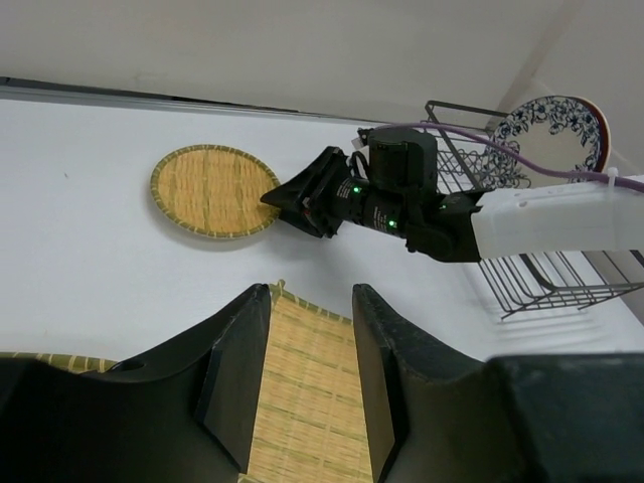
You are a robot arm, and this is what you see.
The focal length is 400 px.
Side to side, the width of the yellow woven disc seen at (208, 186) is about 5.8 in.
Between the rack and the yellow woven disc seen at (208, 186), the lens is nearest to the yellow woven disc.
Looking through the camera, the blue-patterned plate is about 26.2 in away.
